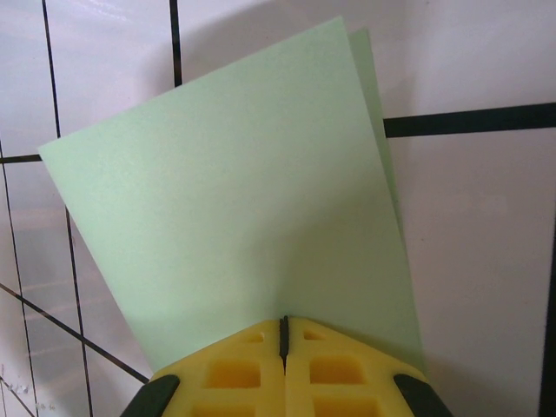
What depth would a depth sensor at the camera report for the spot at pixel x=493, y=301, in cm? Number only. 6.4
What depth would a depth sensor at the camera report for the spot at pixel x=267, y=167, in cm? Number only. 7.7
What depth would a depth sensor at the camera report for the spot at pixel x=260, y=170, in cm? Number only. 7.8
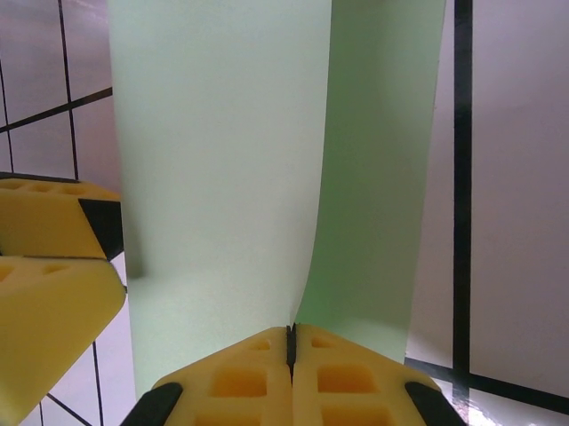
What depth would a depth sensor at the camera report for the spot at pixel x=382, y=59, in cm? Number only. 9.3
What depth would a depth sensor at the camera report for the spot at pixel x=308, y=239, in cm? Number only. 11.1
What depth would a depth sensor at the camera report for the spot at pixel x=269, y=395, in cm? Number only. 6.0
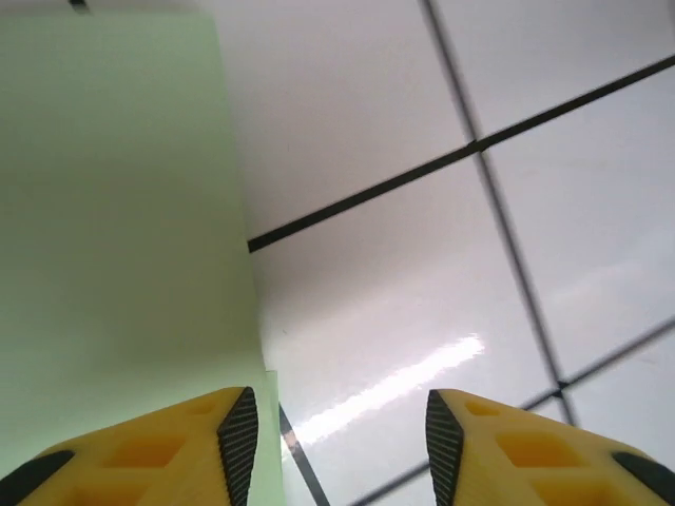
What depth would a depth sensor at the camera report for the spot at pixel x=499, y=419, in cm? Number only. 7.4
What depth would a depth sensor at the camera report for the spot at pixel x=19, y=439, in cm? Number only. 12.3
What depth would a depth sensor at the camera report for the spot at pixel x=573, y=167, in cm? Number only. 15.4
